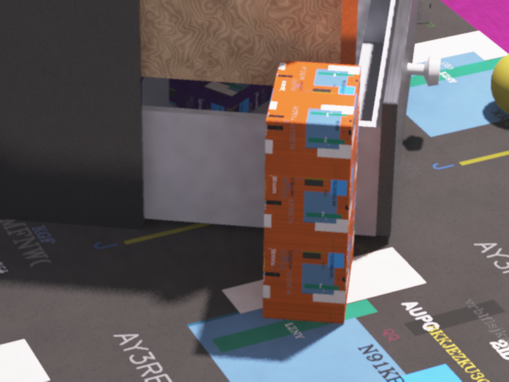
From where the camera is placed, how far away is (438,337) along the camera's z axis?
4.908ft

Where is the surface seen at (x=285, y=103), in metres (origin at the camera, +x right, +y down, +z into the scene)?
(0.023, -0.064, 1.447)

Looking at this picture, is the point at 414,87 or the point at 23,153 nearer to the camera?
the point at 23,153

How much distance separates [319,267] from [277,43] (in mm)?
181

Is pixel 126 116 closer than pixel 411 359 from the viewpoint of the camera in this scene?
No

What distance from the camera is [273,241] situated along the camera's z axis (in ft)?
4.848

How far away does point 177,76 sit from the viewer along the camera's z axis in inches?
61.30

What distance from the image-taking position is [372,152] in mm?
1569

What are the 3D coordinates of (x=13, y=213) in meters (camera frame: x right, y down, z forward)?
(-0.199, 0.019, 1.631)

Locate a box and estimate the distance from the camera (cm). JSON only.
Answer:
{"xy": [310, 191], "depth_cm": 145.2}

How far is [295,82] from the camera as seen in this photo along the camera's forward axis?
1.476 meters

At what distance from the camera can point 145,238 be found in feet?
5.288

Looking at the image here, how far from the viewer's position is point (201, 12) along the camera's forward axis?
152.5 cm

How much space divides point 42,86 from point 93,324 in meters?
0.200

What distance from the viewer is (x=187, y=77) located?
1556 millimetres

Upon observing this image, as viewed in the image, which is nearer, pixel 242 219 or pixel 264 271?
pixel 264 271

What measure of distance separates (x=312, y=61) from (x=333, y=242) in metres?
0.153

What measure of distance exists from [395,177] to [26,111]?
30.7 centimetres
